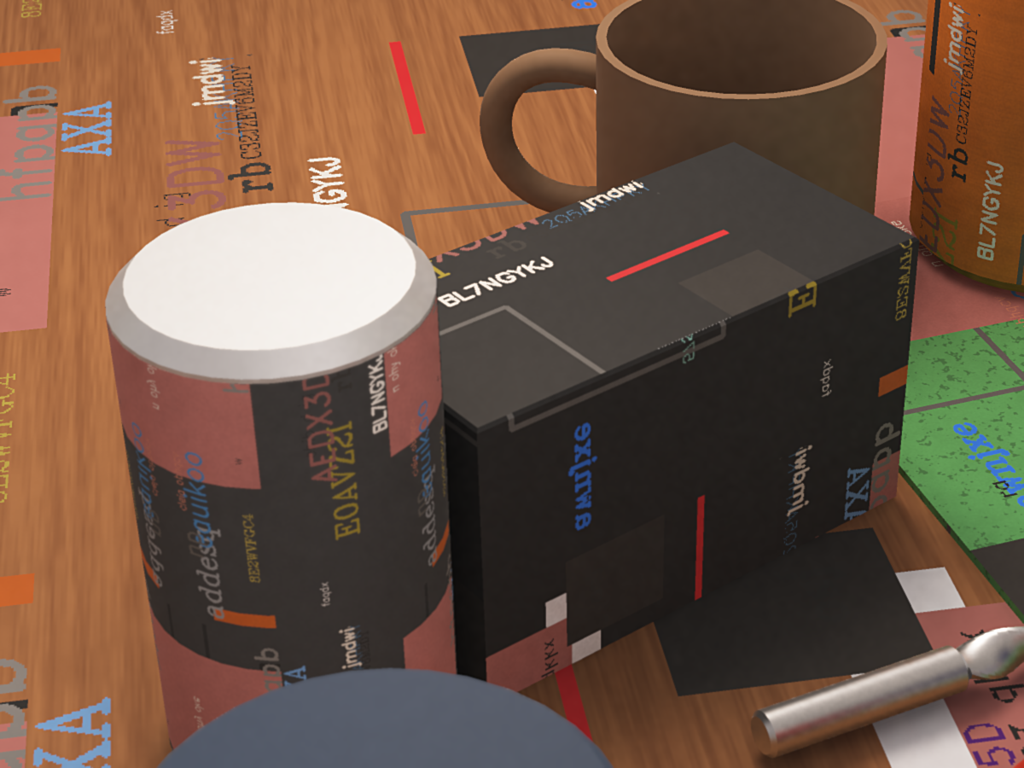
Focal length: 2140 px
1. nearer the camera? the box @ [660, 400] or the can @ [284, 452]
the can
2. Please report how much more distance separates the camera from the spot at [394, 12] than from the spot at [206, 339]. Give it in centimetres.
approx. 43.2 cm
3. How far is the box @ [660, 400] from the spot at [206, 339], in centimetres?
approx. 12.3 cm
